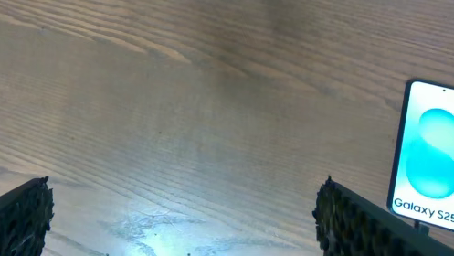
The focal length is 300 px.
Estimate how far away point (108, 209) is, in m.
0.36
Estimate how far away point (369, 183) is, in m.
0.34
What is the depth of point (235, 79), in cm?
37.5
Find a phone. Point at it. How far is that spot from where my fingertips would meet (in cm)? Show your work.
Where the fingertips would meet: at (182, 196), depth ≈ 9.5 cm
Phone: at (432, 164), depth ≈ 33.0 cm
Forward = object depth - fingertip depth = 33.0 - 9.5 = 23.5 cm
Right of the fingertips ≈ 27.9 cm
Down from the fingertips ≈ 4.8 cm
Straight-line distance = √(forward² + right² + down²) = √(23.5² + 27.9² + 4.8²) = 36.8 cm
